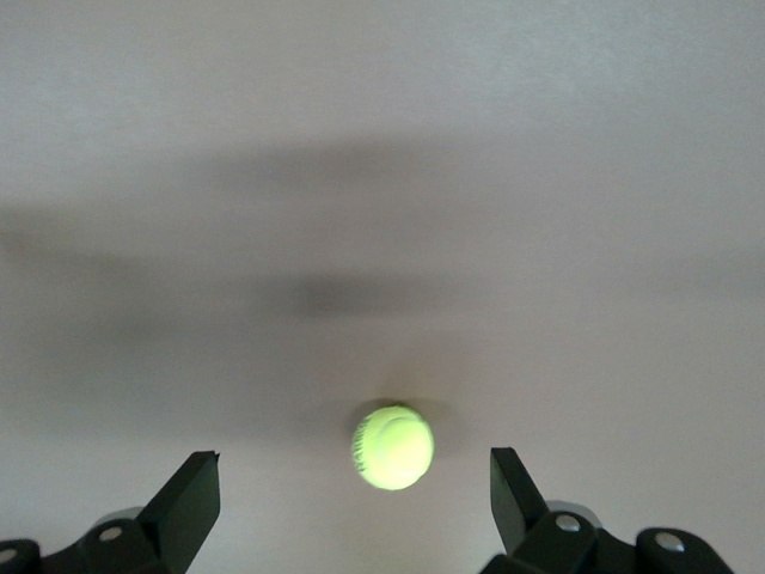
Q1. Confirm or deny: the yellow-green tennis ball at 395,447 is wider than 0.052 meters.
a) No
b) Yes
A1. b)

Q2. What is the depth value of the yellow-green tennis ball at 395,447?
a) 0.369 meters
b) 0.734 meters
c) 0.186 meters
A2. a)

